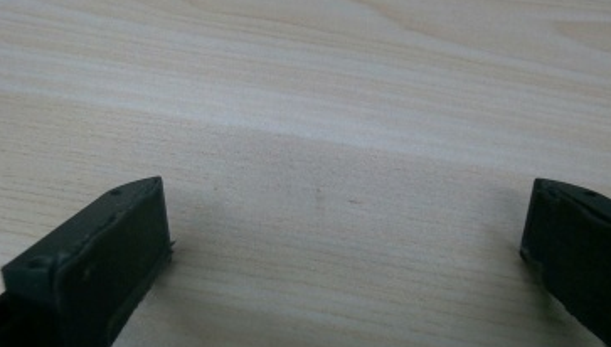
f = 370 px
Along the camera's viewing axis, the bare table at (359, 90) is 140 mm out.
Straight-line distance, the point at (315, 27) to the bare table at (359, 90): 36 mm.
Seen from the camera, the point at (292, 224) lies at a depth of 119 mm.
